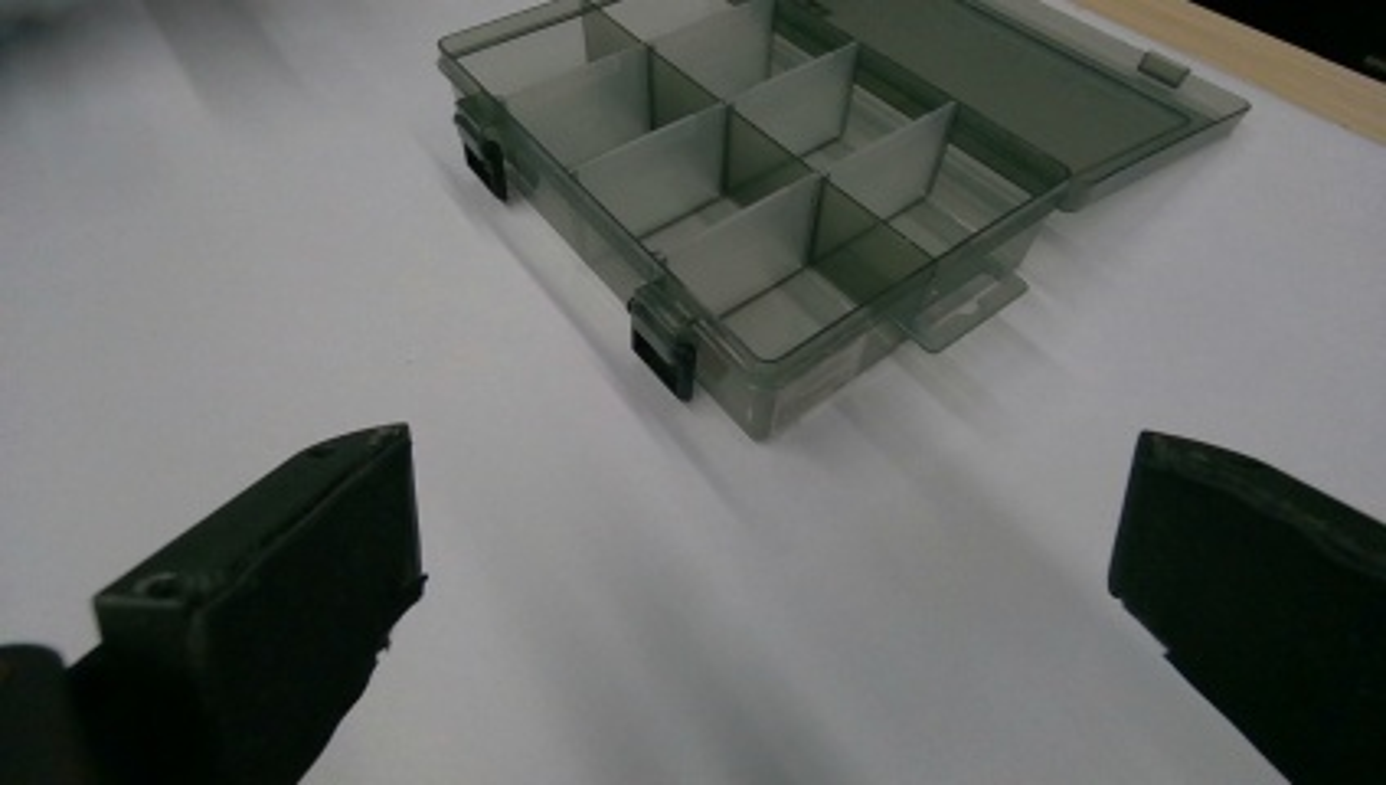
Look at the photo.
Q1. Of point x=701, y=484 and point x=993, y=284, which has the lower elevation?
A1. point x=701, y=484

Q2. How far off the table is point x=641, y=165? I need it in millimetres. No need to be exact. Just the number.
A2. 34

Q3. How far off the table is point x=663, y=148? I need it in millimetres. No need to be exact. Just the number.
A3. 36

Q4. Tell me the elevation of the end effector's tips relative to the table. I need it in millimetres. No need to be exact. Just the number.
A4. 90

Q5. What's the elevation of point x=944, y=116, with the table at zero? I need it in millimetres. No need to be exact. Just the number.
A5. 39

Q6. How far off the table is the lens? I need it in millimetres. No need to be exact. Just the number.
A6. 186

